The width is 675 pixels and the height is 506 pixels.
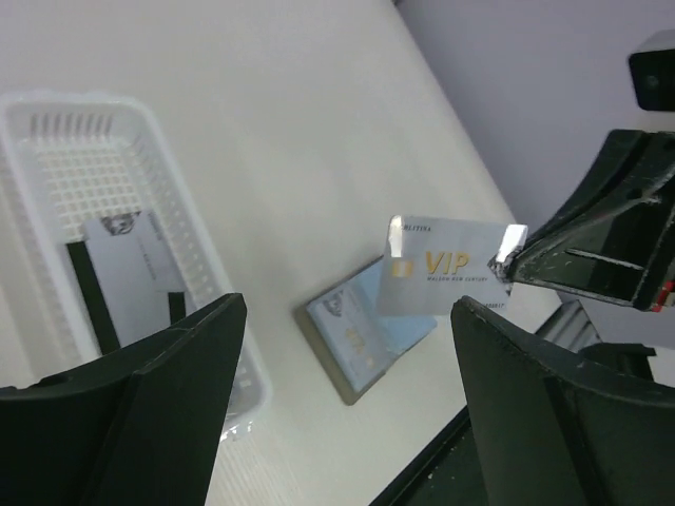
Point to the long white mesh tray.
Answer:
[64, 158]

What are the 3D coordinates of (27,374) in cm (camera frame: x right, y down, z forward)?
(-19.4, 7.5, 25.1)

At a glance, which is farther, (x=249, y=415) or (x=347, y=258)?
(x=347, y=258)

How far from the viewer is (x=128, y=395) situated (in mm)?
72

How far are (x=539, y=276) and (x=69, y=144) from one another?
1.158 feet

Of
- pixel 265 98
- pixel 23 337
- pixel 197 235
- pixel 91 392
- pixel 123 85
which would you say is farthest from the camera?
pixel 265 98

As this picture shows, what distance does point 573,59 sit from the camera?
690mm

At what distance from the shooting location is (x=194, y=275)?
13.33 inches

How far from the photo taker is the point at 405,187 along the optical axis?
0.587 meters

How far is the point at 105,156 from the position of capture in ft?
1.096

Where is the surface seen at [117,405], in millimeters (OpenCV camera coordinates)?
(-38, 26, 69)

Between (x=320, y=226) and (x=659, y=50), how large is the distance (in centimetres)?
31.4

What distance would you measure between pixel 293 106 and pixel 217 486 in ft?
1.354

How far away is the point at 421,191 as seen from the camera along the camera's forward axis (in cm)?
60.8

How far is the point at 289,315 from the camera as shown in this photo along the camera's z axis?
1.254 feet

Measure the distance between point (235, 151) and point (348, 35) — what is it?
0.371 meters

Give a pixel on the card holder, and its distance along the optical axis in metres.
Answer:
(364,337), 0.414 metres

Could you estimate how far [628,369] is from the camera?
436 millimetres

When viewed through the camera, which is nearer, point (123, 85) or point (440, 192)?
point (123, 85)
